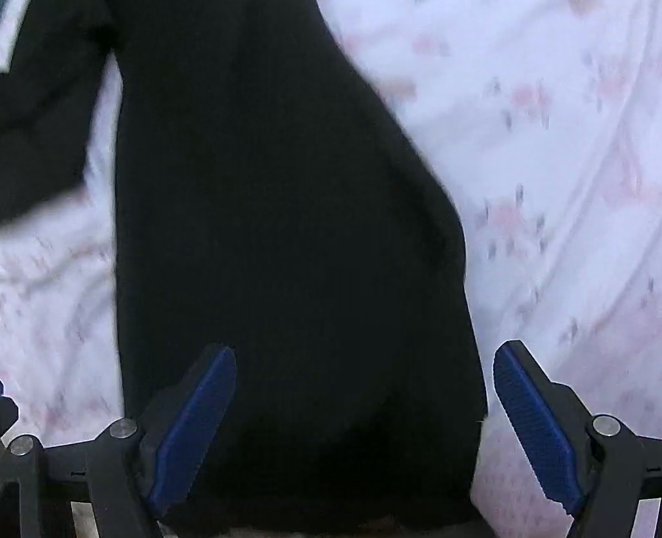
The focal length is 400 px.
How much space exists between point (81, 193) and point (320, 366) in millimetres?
311

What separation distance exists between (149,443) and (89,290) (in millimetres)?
325

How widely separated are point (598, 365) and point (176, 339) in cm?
30.4

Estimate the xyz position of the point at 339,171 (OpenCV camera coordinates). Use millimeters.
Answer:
(5, -65, 257)

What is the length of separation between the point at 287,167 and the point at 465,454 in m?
0.23

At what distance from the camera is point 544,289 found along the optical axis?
0.23 metres

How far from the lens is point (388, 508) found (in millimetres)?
243

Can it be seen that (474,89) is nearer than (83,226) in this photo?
Yes

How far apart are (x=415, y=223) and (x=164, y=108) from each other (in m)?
0.26

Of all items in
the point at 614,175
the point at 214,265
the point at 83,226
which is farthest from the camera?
the point at 83,226

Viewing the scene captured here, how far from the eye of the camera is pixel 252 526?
291mm

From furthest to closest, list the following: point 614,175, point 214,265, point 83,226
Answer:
point 83,226 > point 214,265 > point 614,175

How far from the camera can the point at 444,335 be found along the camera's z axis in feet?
0.71

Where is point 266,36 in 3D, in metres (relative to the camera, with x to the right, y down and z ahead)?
(-0.059, -0.195, 0.290)

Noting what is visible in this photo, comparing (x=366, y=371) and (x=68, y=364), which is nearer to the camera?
(x=366, y=371)

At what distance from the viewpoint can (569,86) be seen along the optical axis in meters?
0.23

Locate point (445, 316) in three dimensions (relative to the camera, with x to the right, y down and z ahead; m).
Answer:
(0.064, 0.028, 0.216)

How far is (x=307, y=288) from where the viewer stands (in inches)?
10.20

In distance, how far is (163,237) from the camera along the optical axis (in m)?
0.31

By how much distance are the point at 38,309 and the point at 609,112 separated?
0.58 m

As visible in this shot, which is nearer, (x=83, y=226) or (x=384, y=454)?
(x=384, y=454)

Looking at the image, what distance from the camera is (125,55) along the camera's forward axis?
35.0 cm

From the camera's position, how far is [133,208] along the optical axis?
320 mm
